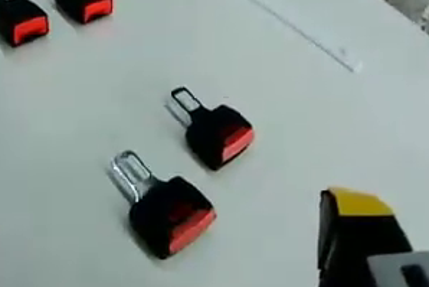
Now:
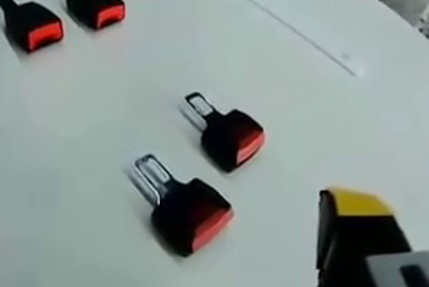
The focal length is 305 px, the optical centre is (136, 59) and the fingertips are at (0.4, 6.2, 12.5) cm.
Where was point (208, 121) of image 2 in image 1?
[193, 117]
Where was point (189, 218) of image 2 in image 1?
[168, 218]
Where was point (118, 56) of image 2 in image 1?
[105, 51]
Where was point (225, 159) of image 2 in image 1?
[210, 156]
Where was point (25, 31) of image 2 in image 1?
[11, 25]
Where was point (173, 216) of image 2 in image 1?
[151, 215]
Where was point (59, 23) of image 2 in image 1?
[45, 17]
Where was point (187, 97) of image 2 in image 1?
[173, 92]
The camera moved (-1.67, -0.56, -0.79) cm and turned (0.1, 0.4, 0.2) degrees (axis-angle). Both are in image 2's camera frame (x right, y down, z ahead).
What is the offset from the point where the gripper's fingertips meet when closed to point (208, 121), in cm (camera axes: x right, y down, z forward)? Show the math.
Match in image 1: (193, 117)
Lens distortion: small
Without the rotation = (193, 117) rotated by (-0.1, -0.4, -0.2) degrees = (191, 117)
Disparity in x = 191 - 208 = -17 px
Pixels from centre = 191 - 136 = 55 px
Depth = (focal length * move right - pixels from centre * move ahead) / disparity = (305 * (-1.67) - 55 * (-0.79)) / (-17) = (-509.35 - (-43.45)) / (-17) = -465.9 / (-17) = 27.4 cm
Right of the camera ≈ 6.6 cm
Down from the camera ≈ 5.8 cm
Offset = (right, down, depth) - fingertips = (6.6, 5.8, 27.4) - (0.4, 6.2, 12.5) = (6.2, -0.4, 14.9) cm
If I closed now, would that point be between the fingertips? no
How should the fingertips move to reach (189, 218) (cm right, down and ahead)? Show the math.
Match in image 1: (168, 218)
Lens distortion: too large to triangulate
Estimated depth ≈ 19.0 cm
Right of the camera ≈ 3.7 cm
Down from the camera ≈ 11.1 cm
Offset = (right, down, depth) - fingertips = (3.7, 11.1, 19.0) - (0.4, 6.2, 12.5) = (3.3, 4.9, 6.5) cm
If I closed now, would that point be between the fingertips? no
